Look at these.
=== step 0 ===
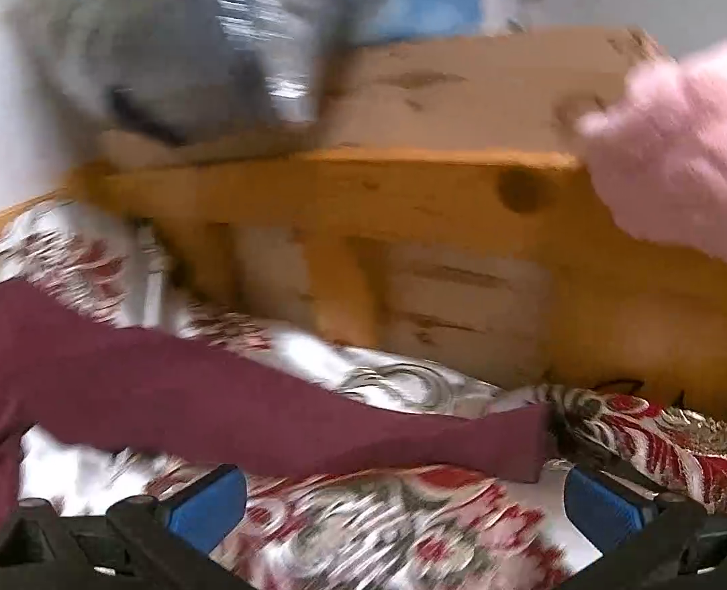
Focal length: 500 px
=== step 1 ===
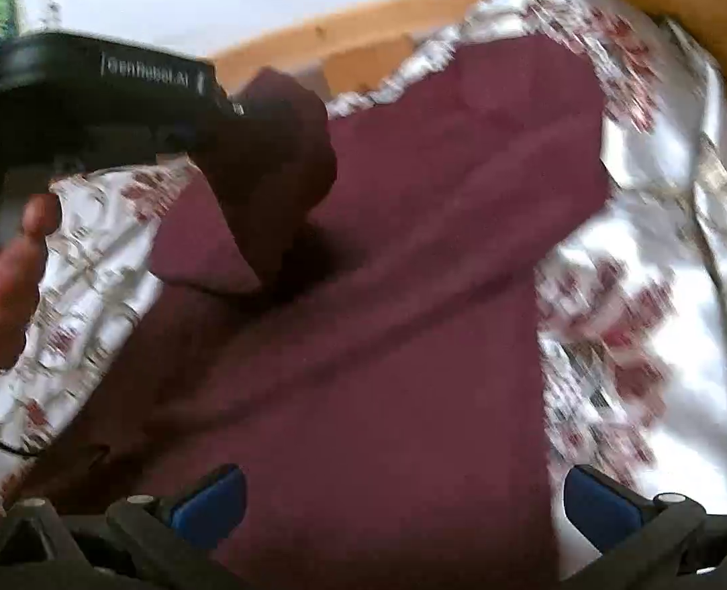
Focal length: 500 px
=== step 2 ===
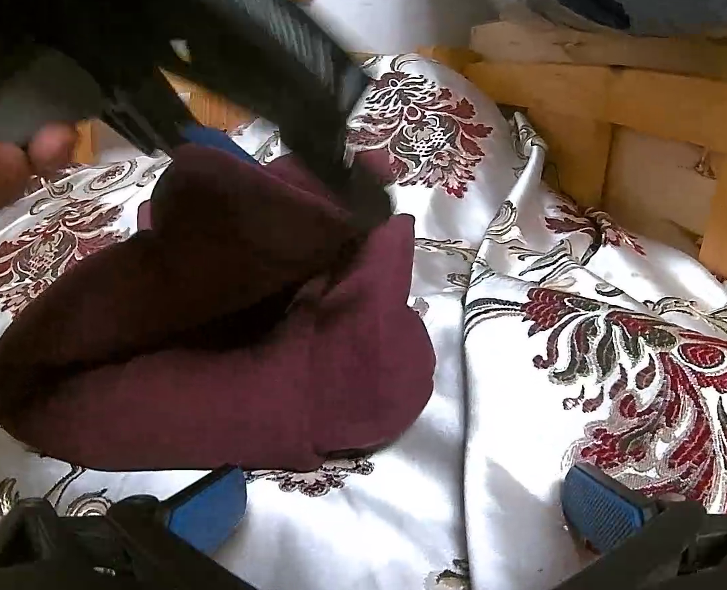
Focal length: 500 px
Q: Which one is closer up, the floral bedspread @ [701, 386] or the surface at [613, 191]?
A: The floral bedspread @ [701, 386] is closer to the camera.
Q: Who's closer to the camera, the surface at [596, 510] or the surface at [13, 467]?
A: It looks like the surface at [596, 510] is nearer.
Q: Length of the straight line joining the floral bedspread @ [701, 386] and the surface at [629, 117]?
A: 11.8 in
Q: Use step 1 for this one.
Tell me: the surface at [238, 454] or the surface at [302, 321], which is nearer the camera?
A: That's the surface at [238, 454].
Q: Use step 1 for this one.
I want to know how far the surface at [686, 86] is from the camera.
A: About 13.3 in.
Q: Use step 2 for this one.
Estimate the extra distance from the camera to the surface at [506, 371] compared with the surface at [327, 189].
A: About 1.0 in further away.
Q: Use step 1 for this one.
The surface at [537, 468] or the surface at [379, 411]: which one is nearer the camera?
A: The surface at [537, 468] is closer to the camera.
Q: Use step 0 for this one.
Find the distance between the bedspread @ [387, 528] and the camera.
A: Close to 6.3 in.
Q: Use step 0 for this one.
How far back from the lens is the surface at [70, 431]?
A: It's roughly 11.8 in from the lens.
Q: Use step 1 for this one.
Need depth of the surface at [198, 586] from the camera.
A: It's 2.3 in away.
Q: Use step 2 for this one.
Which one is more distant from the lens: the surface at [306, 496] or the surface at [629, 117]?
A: Farther: the surface at [629, 117]
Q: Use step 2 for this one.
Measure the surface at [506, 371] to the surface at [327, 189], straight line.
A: My estimate is 3.5 in.
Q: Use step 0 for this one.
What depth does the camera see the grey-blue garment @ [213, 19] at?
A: Depth: 8.3 in.
